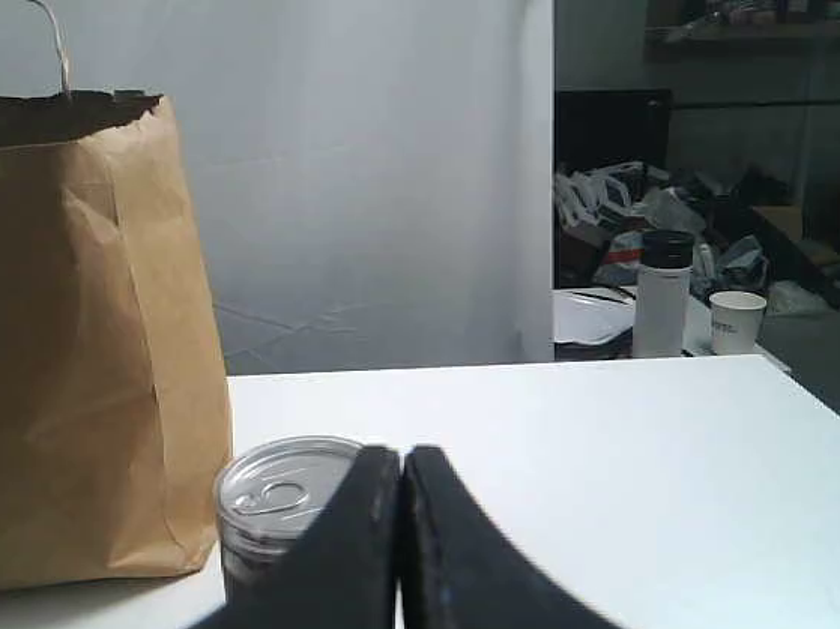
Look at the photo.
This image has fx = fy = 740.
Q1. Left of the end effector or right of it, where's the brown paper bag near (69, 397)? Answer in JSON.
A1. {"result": "left"}

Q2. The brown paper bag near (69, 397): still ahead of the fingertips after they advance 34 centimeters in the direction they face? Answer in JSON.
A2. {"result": false}

